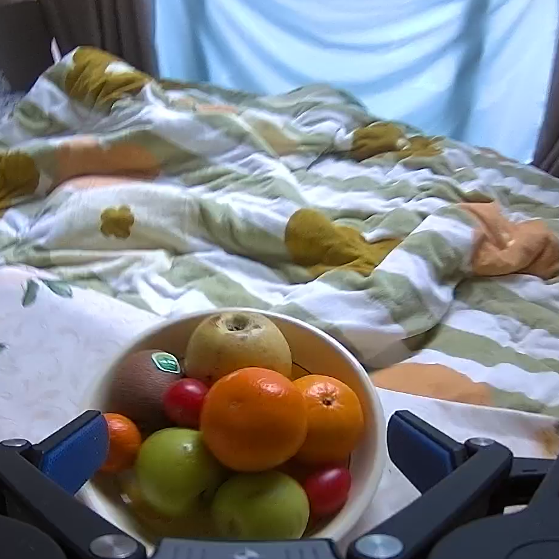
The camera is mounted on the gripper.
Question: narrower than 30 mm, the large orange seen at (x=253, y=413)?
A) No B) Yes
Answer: A

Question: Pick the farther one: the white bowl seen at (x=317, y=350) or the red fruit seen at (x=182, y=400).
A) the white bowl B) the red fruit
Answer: A

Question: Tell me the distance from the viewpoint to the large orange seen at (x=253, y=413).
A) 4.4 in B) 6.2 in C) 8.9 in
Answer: C

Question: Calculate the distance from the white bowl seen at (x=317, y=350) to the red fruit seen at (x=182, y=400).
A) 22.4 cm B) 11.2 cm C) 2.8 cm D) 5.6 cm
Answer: B

